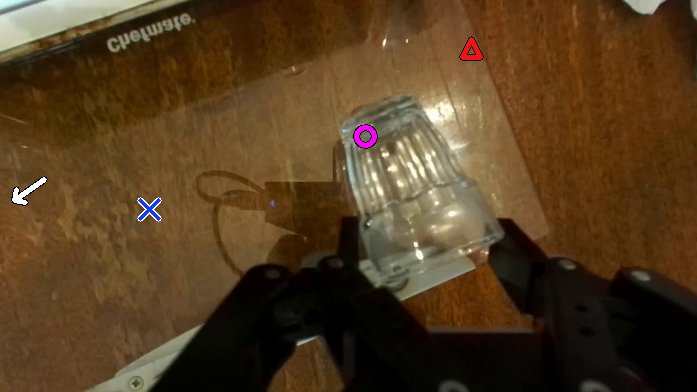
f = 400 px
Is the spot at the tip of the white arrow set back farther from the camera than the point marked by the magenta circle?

Yes

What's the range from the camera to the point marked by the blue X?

Around 8.0 in

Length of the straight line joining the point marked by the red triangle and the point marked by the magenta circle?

Around 3.9 in

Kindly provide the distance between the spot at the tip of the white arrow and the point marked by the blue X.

Around 2.5 in

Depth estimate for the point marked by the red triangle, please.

Around 8.6 in

